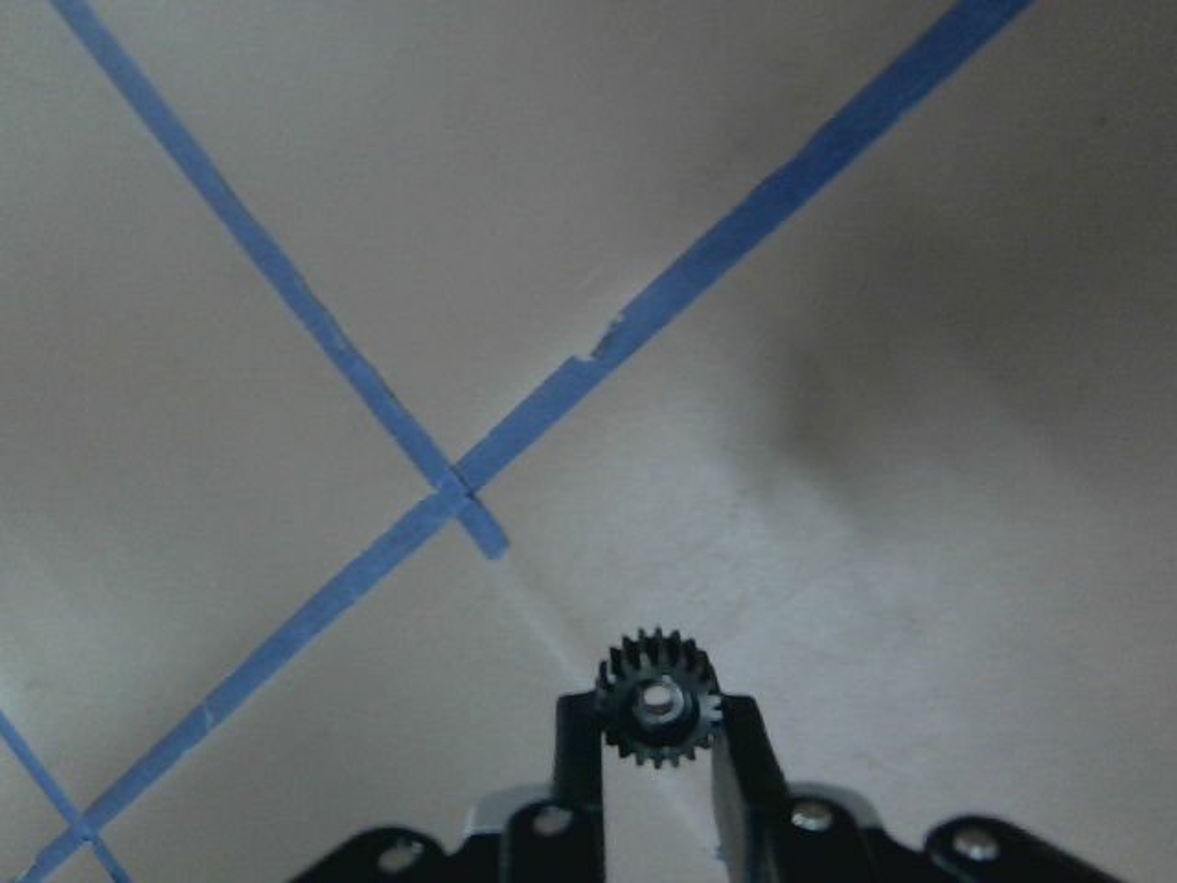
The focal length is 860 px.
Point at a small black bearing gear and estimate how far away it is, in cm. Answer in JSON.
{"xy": [659, 698], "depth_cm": 15.3}
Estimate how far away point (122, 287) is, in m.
0.267
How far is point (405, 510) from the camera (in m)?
0.247
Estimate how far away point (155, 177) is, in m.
0.253
